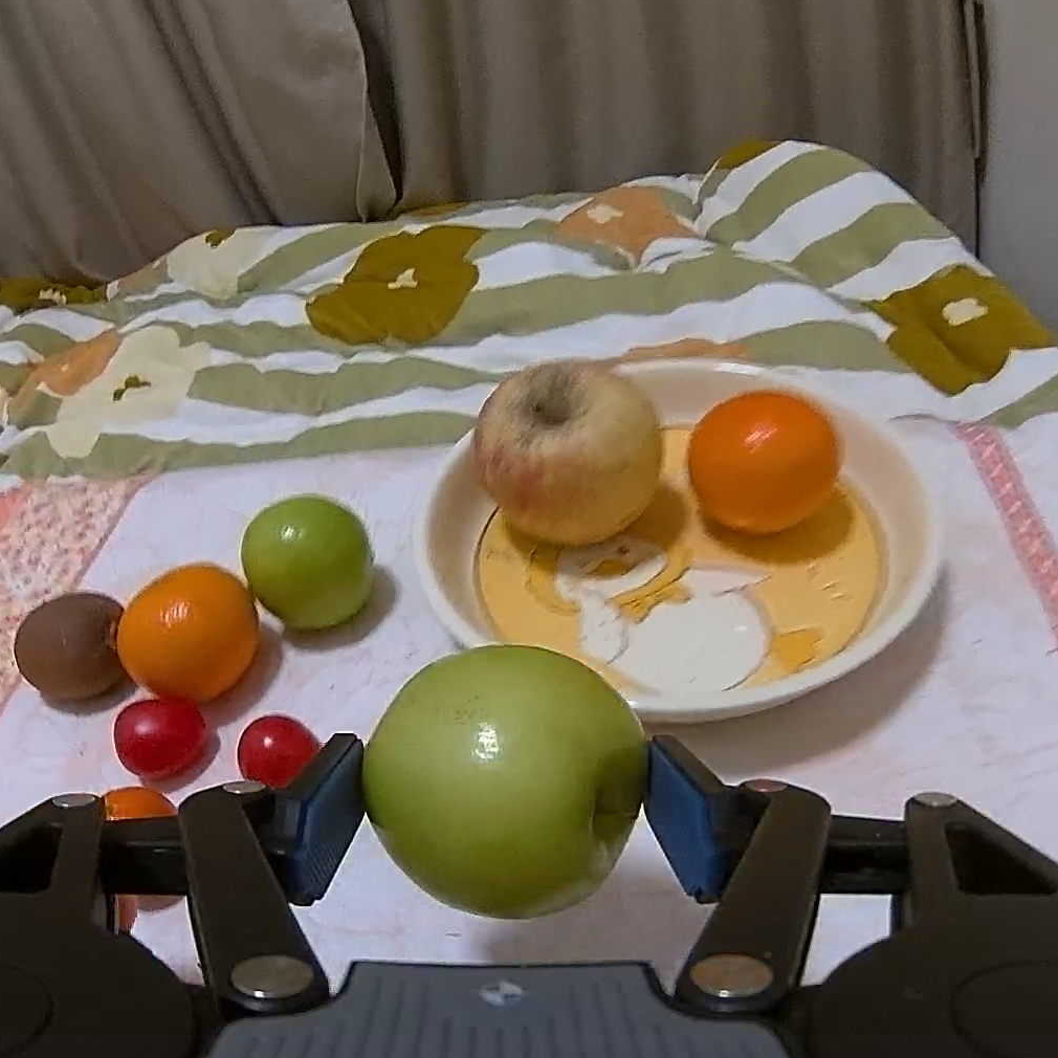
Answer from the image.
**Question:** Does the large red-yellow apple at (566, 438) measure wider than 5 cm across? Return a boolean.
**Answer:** True

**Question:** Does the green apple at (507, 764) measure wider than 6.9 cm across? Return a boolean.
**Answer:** False

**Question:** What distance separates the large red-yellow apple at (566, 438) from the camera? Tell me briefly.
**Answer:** I'd say 27.2 cm.

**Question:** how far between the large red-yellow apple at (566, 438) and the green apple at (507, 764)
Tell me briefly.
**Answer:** Around 17.6 cm.

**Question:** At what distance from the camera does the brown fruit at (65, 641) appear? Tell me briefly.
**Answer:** Its depth is about 29.0 cm.

